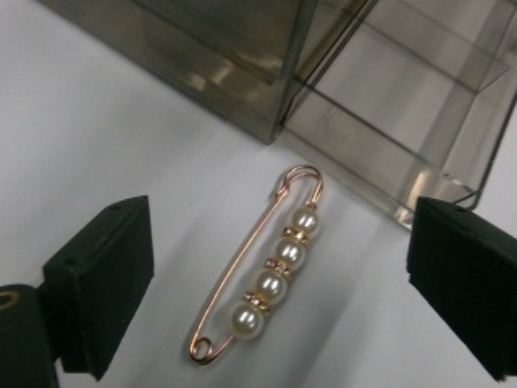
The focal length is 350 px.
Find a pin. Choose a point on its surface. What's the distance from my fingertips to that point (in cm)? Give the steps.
Where the fingertips would meet: pixel (280, 217), depth ≈ 11.4 cm
Pin: pixel (251, 309), depth ≈ 10.8 cm
Forward = object depth − fingertip depth = 10.8 − 11.4 = -0.6 cm
Right of the fingertips ≈ -0.9 cm
Down from the fingertips ≈ 2.8 cm
Distance = √(forward² + right² + down²) = √((-0.6)² + (-0.9)² + 2.8²) = 3.0 cm
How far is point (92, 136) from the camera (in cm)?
13.2
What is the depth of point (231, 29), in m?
0.10
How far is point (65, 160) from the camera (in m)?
0.13
